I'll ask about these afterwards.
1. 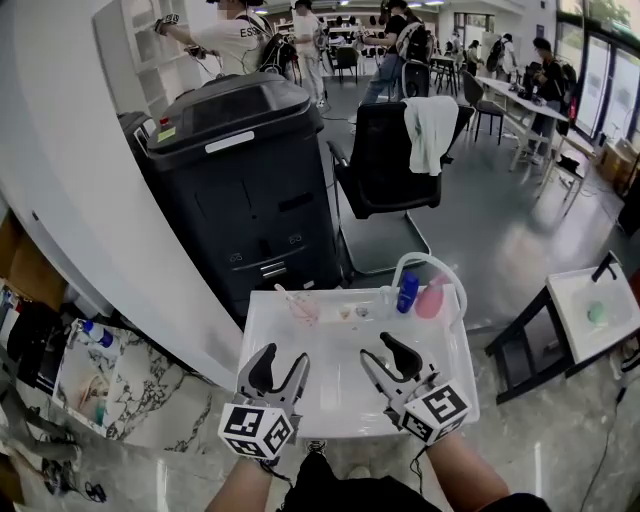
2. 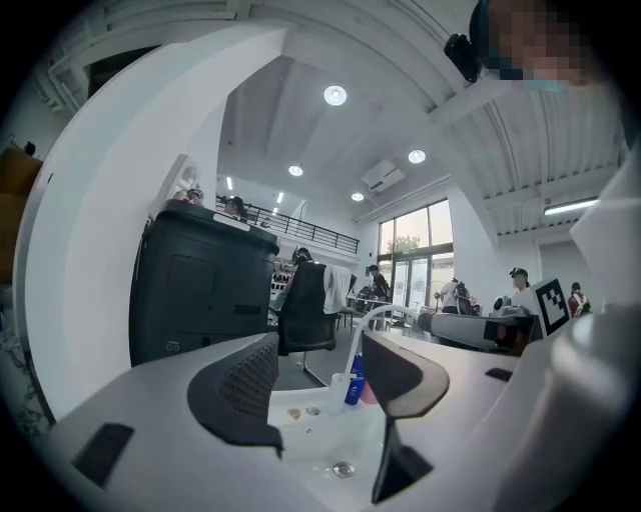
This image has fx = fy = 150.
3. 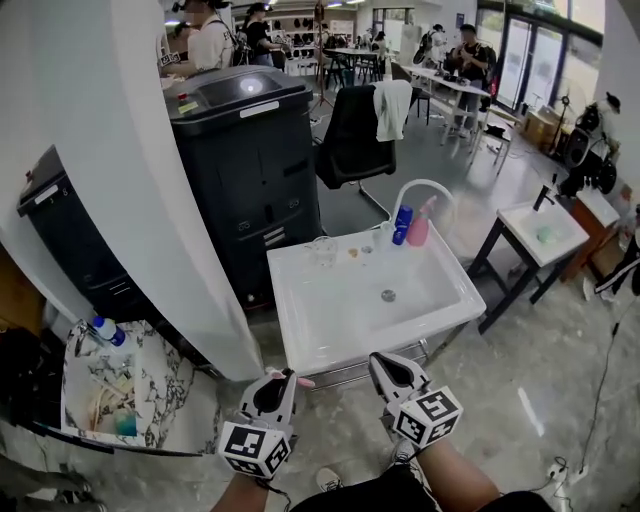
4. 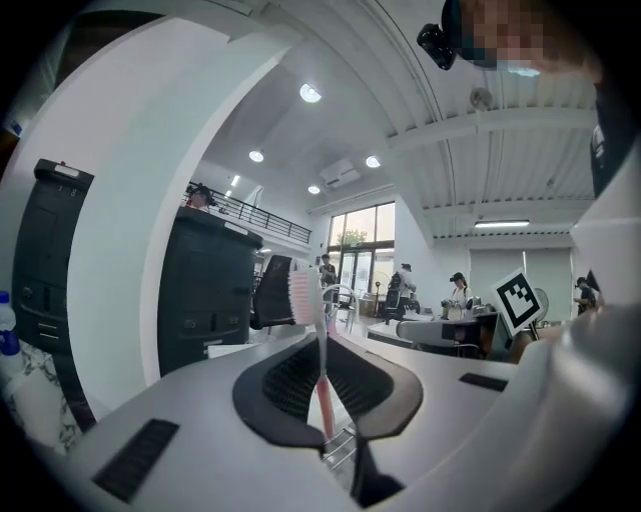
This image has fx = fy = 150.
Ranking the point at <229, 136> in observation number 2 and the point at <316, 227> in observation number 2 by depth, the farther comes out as the point at <316, 227> in observation number 2.
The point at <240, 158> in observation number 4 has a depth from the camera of 4.7 metres.
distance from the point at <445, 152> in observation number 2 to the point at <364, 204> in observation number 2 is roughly 3.9 metres
